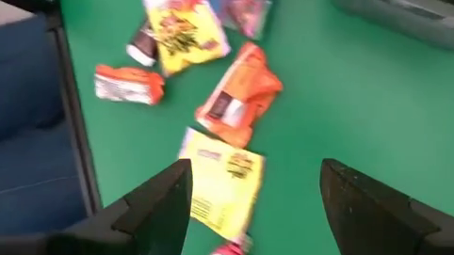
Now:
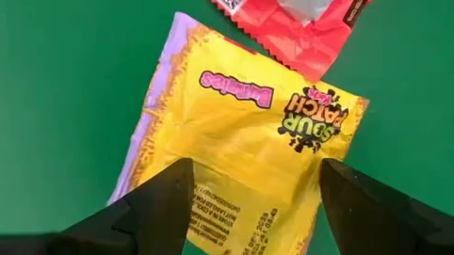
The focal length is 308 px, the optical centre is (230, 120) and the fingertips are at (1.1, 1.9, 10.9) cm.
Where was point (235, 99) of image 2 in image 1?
[209, 158]
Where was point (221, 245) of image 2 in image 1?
[206, 218]
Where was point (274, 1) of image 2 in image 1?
[220, 121]
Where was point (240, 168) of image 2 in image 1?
[211, 187]
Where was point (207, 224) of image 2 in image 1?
[199, 210]
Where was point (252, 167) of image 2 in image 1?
[216, 186]
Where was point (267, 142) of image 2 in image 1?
[222, 176]
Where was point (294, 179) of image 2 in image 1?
[234, 191]
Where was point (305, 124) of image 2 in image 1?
[237, 168]
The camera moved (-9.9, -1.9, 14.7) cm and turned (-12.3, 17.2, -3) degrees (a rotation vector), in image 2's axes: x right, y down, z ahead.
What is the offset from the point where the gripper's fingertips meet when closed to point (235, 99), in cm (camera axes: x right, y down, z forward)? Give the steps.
Same point in image 1: (209, 158)
Lens distortion: small
Corrected for the turn = (209, 158) rotated by (12.3, -17.2, 3) degrees = (111, 88)
Disparity in x = 111 − 235 = -124 px
Pixels from centre = 111 − 230 = -119 px
Depth = (focal length × move right − pixels from centre × move ahead) / disparity = (308 × (-9.9) − (-119) × 14.7) / (-124) = (-3049.2 − (-1749.3)) / (-124) = -1299.9 / (-124) = 10.5 cm
Right of the camera = (x − centre x) × depth / focal length = (235 − 230) × 10.5 / 308 = 0.2 cm
Down from the camera = (y − centre y) × depth / focal length = (99 − 120) × 10.5 / 308 = -0.7 cm
From the fingertips = (right, down, depth) − fingertips = (0.2, -0.7, 10.5) − (1.1, 1.9, 10.9) = (-0.9, -2.6, -0.4) cm
If I closed now, would that point be between the fingertips? no
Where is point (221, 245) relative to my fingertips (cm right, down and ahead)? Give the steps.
Same point in image 1: (206, 218)
Lens distortion: small
Corrected for the turn = (206, 218) rotated by (12.3, -17.2, 3) degrees = (107, 149)
Disparity in x = 107 − 221 = -114 px
Pixels from centre = 107 − 230 = -123 px
Depth = (focal length × move right − pixels from centre × move ahead) / disparity = (308 × (-9.9) − (-123) × 14.7) / (-114) = (-3049.2 − (-1808.1)) / (-114) = -1241.1 / (-114) = 10.9 cm
Right of the camera = (x − centre x) × depth / focal length = (221 − 230) × 10.9 / 308 = -0.3 cm
Down from the camera = (y − centre y) × depth / focal length = (245 − 120) × 10.9 / 308 = 4.4 cm
From the fingertips = (right, down, depth) − fingertips = (-0.3, 4.4, 10.9) − (1.1, 1.9, 10.9) = (-1.4, 2.5, 0.0) cm
If I closed now, would that point be between the fingertips? no
